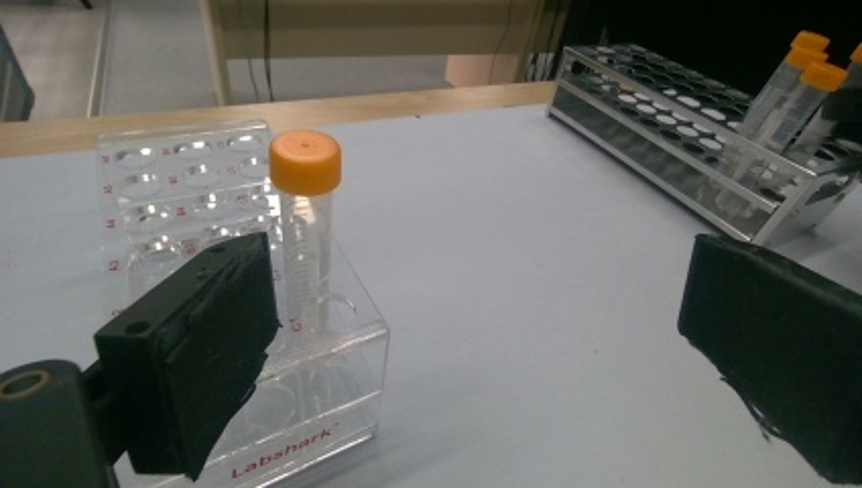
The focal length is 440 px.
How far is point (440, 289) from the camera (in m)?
0.263
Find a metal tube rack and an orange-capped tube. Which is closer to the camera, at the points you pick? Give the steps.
Metal tube rack: pixel (659, 114), depth ≈ 39.6 cm
Orange-capped tube: pixel (303, 149), depth ≈ 12.8 cm
Compare the depths: 12.8 < 39.6
Answer: orange-capped tube
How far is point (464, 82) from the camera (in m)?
2.204
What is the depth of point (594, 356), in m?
0.240
